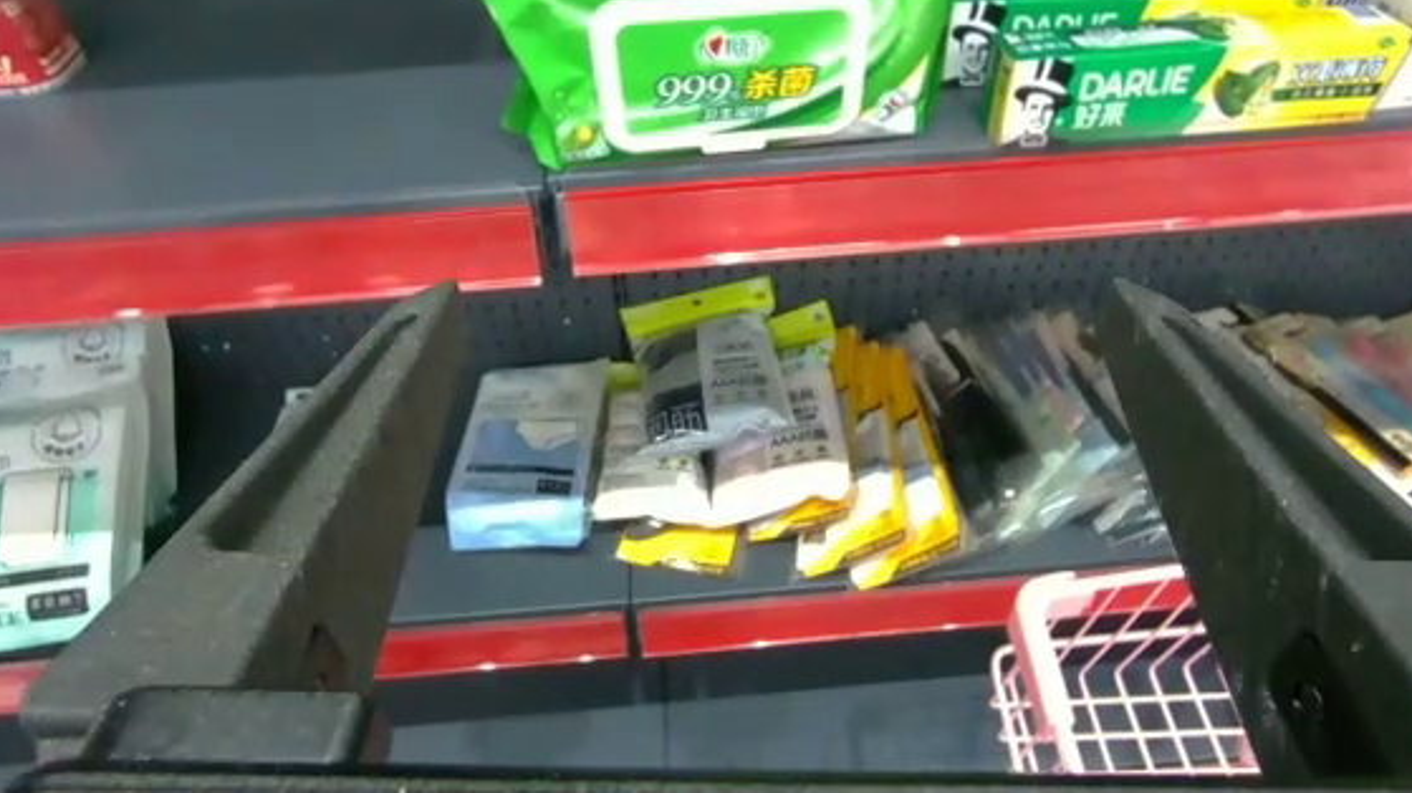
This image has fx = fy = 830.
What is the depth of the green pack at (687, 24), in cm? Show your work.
Actual span ~ 18.3 cm
Edges: (506, 37), (952, 6)
Span in pixels = sqrt((952 - 506)**2 + (37 - 6)**2) = 447 px
Distance = focal length * actual span / span in pixels = 830 * 18.3 / 447 = 34.0 cm
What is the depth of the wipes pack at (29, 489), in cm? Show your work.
Actual span ~ 22.0 cm
Edges: (29, 372), (29, 647)
Span in pixels = 647 - 372 = 275 px
Distance = focal length * actual span / span in pixels = 830 * 22.0 / 275 = 66.4 cm
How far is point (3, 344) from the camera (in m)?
0.698
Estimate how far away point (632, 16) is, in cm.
32.3
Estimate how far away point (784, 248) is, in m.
0.379
